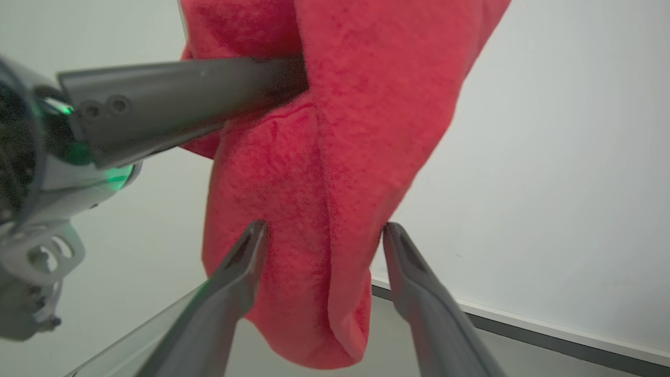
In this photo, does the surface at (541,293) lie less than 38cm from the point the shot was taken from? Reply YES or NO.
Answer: NO
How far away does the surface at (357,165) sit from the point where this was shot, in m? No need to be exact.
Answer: About 0.09m
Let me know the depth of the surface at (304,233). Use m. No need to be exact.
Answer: About 0.11m
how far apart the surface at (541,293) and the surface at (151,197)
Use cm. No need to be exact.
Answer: About 89cm
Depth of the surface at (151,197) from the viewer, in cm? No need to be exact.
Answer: About 63cm
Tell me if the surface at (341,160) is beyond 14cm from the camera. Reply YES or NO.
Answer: NO
